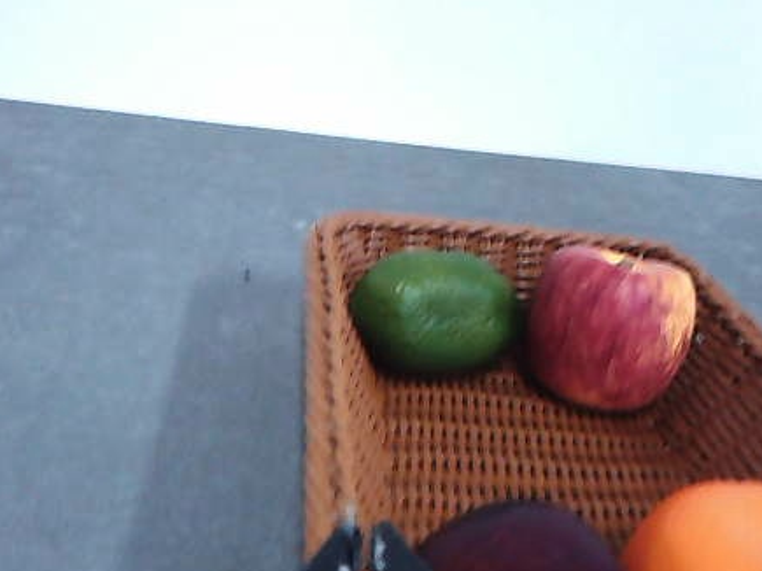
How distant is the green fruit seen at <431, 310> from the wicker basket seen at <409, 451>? Approx. 6.2 cm
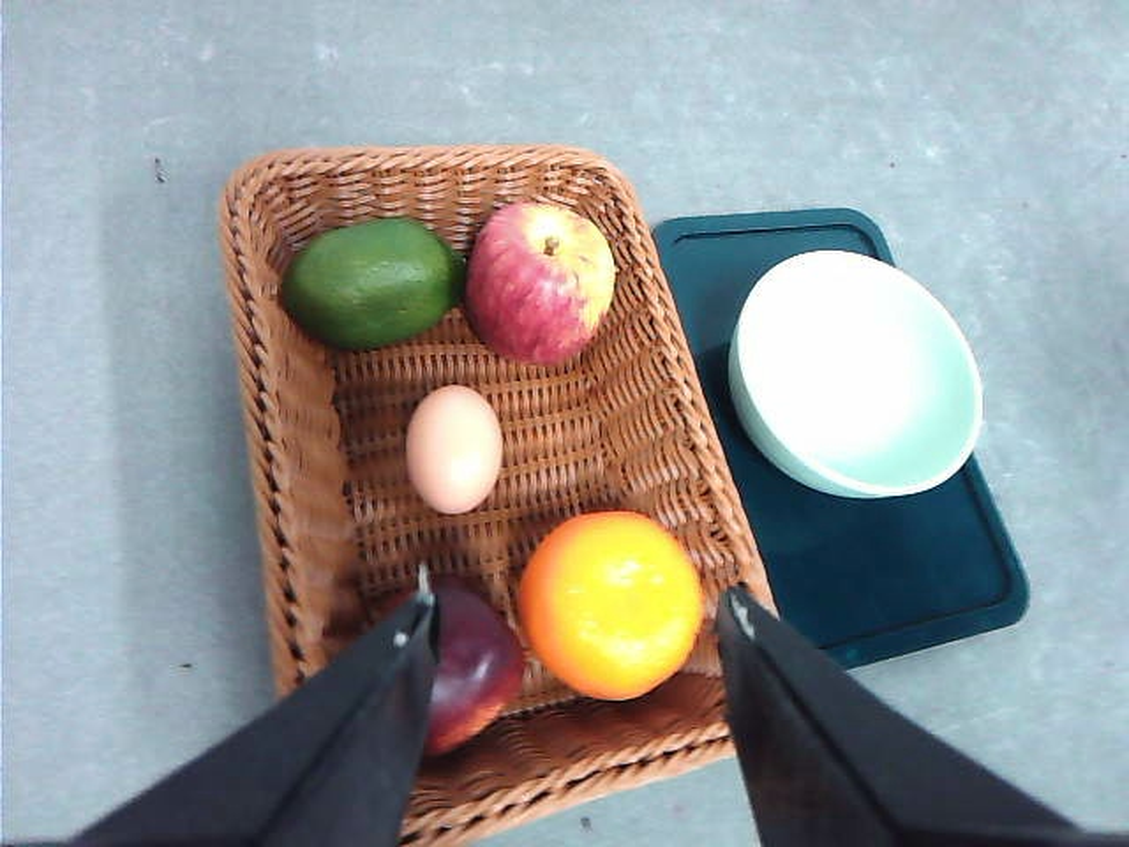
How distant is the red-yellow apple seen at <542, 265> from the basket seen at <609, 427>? Approx. 9.5 cm
